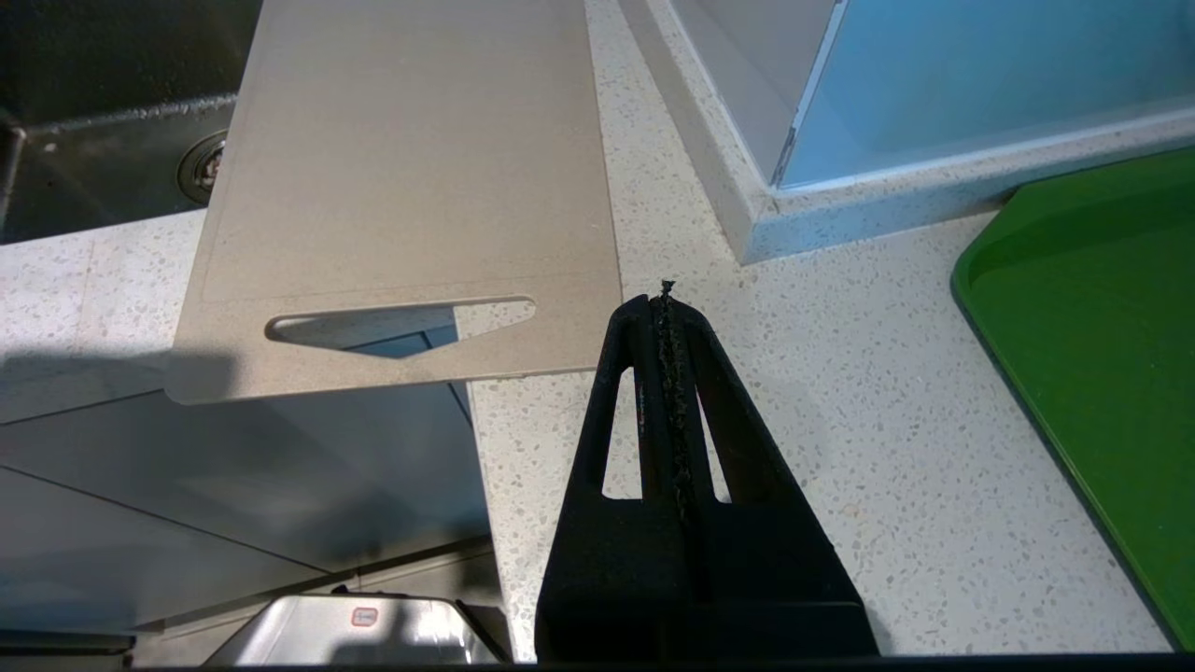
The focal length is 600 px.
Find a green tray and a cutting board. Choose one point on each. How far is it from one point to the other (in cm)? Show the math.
Green tray: pixel (1072, 281), depth ≈ 35.3 cm
Cutting board: pixel (413, 194), depth ≈ 37.5 cm
Difference across the image ≈ 40.3 cm
Depth difference = 37.5 − 35.3 = 2.2 cm
Distance = √(difference across the image² + depth difference²) = √(40.3² + 2.2²) = 40.4 cm
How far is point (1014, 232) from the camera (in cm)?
34.5
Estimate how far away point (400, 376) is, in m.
0.318
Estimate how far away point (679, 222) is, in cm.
36.8
